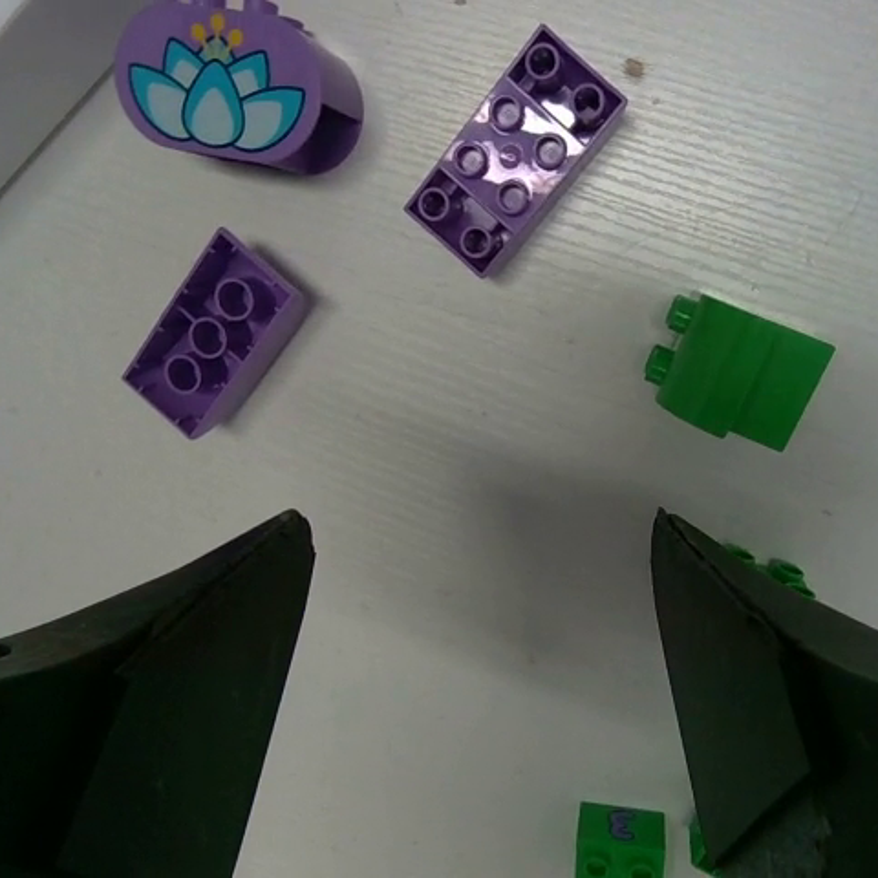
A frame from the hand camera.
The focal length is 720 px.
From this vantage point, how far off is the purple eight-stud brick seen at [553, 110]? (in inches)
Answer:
7.8in.
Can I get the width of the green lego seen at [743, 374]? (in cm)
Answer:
3.9cm.
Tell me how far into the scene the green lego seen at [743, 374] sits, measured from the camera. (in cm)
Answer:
18.0cm.
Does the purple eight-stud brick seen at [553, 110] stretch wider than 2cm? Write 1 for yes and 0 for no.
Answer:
1
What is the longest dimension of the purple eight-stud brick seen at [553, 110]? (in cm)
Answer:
6.2cm.
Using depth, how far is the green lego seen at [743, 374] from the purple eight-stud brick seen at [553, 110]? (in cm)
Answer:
9.1cm.
